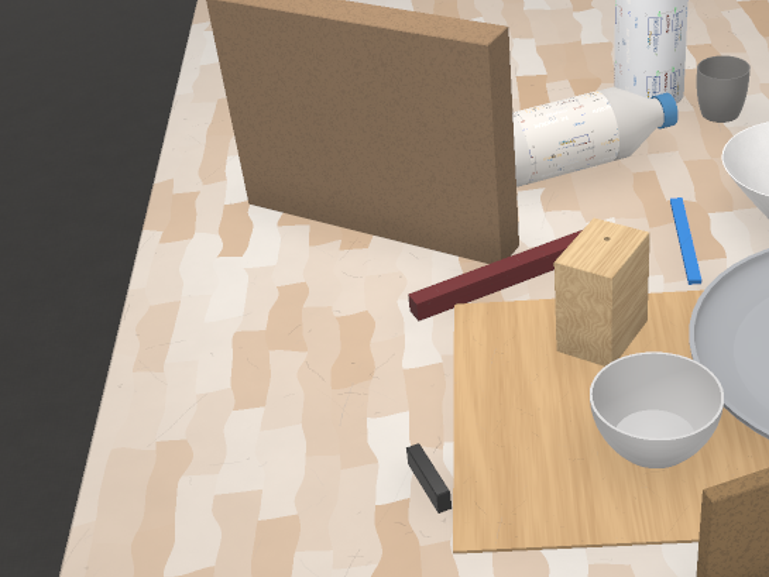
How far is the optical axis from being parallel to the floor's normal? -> 54 deg
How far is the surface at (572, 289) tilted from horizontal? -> 90 deg
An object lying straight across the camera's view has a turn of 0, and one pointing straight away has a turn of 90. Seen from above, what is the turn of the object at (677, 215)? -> 87 deg
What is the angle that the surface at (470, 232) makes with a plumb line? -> 0 deg
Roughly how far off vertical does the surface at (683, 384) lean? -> 20 deg
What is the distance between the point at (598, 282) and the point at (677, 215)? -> 21.3 cm
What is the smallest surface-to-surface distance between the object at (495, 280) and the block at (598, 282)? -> 5.9 cm
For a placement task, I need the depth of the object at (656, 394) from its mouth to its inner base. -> 3.8 cm
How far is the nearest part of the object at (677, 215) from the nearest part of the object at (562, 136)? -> 6.5 cm
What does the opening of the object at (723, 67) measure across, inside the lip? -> 4.5 cm
